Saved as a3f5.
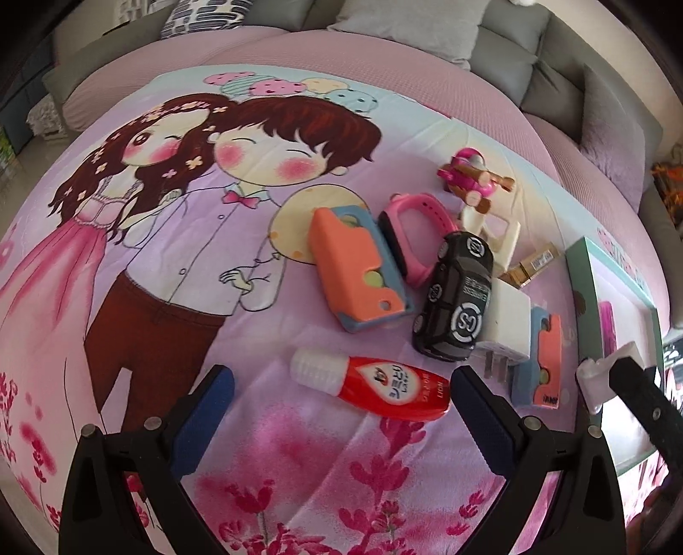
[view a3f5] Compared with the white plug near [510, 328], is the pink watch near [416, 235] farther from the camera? Yes
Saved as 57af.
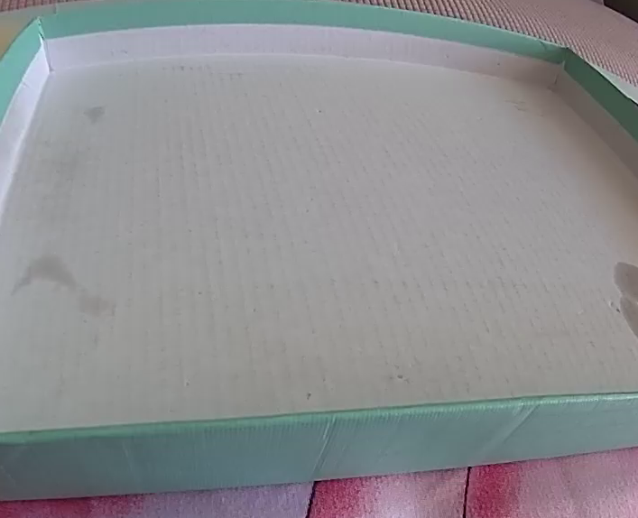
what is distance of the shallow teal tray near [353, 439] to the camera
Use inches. 3.9 inches, roughly.
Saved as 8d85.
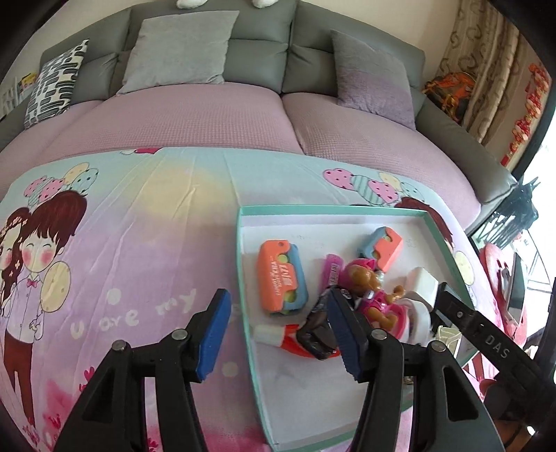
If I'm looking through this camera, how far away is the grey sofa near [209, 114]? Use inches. 16.3 inches or so.
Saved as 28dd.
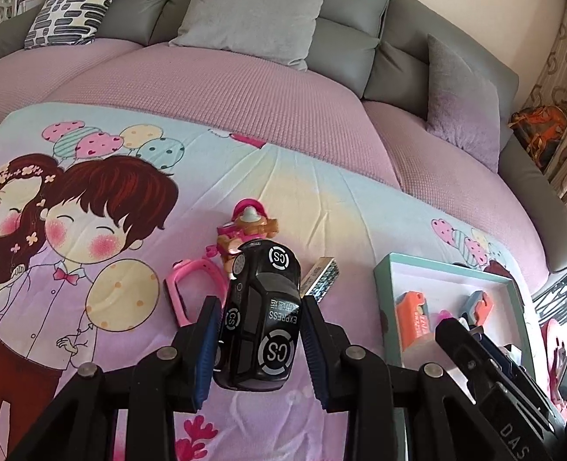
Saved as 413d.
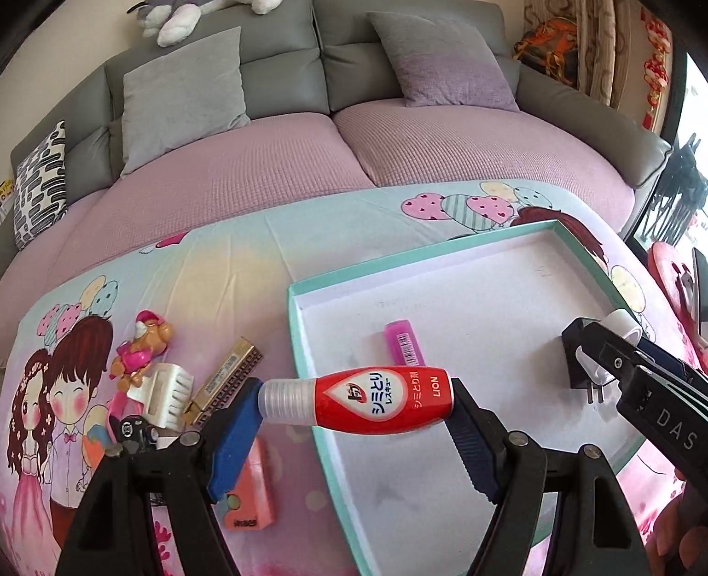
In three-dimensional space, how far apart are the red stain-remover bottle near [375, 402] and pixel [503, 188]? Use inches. Roughly 14.8 inches in a straight line.
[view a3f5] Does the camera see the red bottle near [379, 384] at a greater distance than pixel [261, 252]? No
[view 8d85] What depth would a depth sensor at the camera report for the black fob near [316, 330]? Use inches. Around 5.5 inches.
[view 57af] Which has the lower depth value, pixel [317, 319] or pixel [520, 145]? Closer: pixel [317, 319]
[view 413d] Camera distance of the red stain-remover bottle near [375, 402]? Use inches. Approximately 3.7 inches.
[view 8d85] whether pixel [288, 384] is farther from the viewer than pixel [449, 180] No
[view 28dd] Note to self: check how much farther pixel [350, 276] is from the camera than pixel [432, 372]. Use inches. Approximately 7.9 inches.
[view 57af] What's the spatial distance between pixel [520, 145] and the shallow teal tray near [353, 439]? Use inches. Estimated: 7.7 inches.
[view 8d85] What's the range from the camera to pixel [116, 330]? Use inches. Its depth is about 5.7 inches.
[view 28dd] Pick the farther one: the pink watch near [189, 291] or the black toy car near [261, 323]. The more distant is the pink watch.
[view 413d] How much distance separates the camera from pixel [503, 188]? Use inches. Roughly 13.7 inches from the viewpoint.
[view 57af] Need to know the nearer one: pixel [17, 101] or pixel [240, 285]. That's pixel [240, 285].
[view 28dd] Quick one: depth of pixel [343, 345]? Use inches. Estimated at 3.3 inches.
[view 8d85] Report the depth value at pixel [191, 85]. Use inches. I'd say 20.8 inches.
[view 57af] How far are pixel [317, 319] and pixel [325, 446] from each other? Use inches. Just about 2.0 inches.
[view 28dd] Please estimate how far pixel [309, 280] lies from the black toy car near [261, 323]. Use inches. Estimated: 5.3 inches.
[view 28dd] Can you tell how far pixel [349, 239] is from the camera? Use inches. The depth is 11.7 inches.
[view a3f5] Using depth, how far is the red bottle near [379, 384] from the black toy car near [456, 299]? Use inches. Best guess: 2.2 inches.
